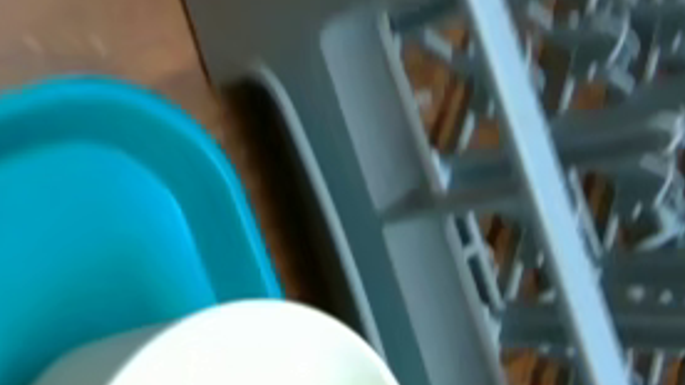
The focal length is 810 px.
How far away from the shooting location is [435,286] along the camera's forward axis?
0.224 metres

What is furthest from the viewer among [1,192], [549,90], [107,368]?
[549,90]

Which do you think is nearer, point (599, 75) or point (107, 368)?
point (107, 368)

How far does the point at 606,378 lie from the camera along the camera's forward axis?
181mm

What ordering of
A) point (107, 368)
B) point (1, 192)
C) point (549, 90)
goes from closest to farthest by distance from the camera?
point (107, 368) → point (1, 192) → point (549, 90)

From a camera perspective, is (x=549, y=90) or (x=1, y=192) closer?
(x=1, y=192)

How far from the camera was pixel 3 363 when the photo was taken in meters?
0.204

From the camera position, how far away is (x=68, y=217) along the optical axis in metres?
0.219

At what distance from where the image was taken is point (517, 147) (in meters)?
0.178

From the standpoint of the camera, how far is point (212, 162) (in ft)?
0.750

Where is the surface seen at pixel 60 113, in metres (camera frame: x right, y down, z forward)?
(-0.077, -0.022, 0.211)

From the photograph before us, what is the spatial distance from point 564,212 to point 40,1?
0.152 meters

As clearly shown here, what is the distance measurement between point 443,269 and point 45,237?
10.8cm

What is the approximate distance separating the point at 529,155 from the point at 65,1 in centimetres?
13.9

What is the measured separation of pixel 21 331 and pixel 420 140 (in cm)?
11.7

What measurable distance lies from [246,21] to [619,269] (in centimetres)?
18.1

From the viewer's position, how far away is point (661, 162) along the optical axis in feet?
1.103

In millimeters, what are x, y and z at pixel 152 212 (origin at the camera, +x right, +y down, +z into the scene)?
(-56, 6, 232)

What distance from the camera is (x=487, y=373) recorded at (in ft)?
0.729

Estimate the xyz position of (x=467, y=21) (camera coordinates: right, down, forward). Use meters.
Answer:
(0.025, -0.036, 0.176)

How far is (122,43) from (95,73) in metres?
0.014

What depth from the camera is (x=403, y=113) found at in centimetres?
21.6
